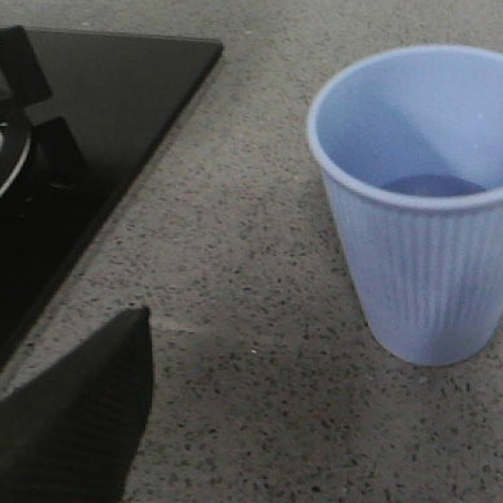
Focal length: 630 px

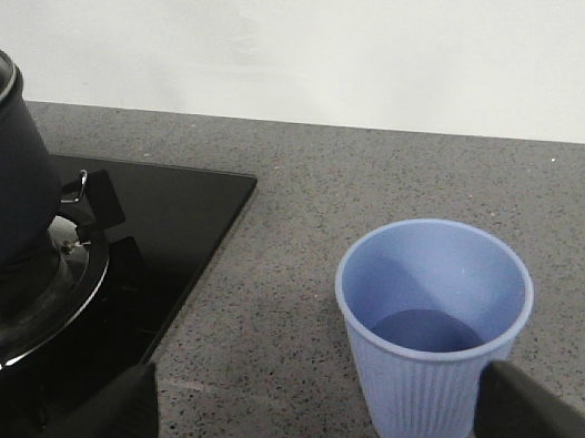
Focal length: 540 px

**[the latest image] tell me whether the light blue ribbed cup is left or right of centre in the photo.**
right

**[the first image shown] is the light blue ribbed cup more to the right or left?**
right

